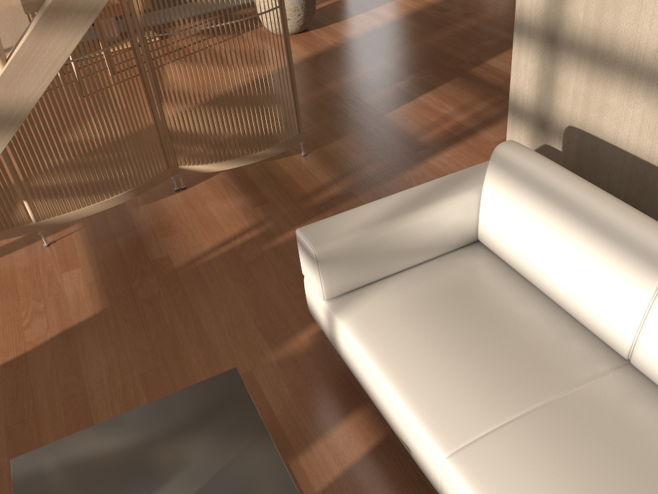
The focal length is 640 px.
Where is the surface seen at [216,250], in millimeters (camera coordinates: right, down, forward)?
(-546, 19, 3079)

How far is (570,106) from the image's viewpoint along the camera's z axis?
7.73ft

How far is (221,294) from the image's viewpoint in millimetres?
2811

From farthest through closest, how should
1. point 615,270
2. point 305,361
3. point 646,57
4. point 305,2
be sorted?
1. point 305,2
2. point 305,361
3. point 646,57
4. point 615,270

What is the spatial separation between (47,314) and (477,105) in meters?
2.78

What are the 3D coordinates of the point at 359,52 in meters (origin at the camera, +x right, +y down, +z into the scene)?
(0.24, -1.53, 5.04)

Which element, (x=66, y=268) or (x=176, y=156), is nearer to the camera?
(x=66, y=268)

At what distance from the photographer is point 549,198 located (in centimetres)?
193

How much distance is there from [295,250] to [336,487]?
1.28 metres

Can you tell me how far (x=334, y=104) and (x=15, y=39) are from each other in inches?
96.7

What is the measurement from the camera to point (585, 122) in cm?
232

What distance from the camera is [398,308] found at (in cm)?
203

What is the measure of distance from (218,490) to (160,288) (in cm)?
138

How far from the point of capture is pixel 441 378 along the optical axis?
1784 millimetres

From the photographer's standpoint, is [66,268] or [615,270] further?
[66,268]

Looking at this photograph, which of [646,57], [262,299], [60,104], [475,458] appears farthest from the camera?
[60,104]

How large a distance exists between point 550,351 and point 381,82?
3.08 meters

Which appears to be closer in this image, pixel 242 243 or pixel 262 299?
pixel 262 299

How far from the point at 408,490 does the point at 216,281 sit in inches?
52.8

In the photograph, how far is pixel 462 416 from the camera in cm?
168

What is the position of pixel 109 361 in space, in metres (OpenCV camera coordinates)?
(-0.88, 0.46, 2.54)

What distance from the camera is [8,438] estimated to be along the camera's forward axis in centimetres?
228

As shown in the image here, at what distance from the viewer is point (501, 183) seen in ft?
6.89
